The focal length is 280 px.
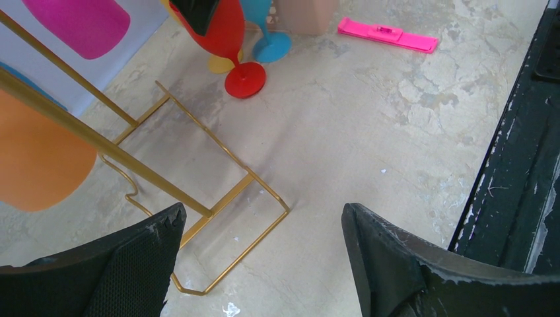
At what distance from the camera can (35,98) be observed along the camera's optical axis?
0.17 m

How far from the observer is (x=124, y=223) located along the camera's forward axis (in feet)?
1.44

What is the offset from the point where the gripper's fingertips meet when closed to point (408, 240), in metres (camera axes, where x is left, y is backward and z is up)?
(-0.050, 0.052, -0.002)

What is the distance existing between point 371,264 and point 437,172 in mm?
270

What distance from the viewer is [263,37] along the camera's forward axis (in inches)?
20.89

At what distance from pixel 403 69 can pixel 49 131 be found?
1.412ft

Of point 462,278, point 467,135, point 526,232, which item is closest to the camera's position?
point 462,278

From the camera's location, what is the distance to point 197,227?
0.35 metres

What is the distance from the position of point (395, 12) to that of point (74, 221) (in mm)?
645

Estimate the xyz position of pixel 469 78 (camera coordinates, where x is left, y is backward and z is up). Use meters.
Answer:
(-0.254, -0.384, 0.113)

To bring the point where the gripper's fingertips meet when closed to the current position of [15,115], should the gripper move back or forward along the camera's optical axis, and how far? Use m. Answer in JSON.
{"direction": "forward", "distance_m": 0.060}

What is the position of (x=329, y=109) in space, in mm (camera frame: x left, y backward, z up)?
(-68, -426, 77)

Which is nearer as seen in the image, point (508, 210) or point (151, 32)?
point (508, 210)

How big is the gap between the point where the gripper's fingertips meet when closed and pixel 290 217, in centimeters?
22.6

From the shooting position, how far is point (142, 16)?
65.6cm

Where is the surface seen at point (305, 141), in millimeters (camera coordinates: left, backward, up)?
(-31, -413, 28)

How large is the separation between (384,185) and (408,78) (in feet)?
0.56

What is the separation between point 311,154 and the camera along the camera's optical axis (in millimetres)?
400

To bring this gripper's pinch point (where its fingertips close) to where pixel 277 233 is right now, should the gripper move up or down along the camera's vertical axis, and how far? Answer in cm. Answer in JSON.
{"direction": "down", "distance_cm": 6.7}

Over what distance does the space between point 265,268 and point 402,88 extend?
31.2cm

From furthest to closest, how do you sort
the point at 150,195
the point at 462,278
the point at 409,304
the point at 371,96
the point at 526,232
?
the point at 150,195
the point at 371,96
the point at 526,232
the point at 409,304
the point at 462,278

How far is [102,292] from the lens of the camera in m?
0.08

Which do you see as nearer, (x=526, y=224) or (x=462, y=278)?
(x=462, y=278)

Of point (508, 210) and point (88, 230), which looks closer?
point (508, 210)

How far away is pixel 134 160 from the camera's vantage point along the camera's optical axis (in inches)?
9.16

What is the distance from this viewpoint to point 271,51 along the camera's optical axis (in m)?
0.52

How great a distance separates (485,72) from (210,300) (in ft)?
1.54
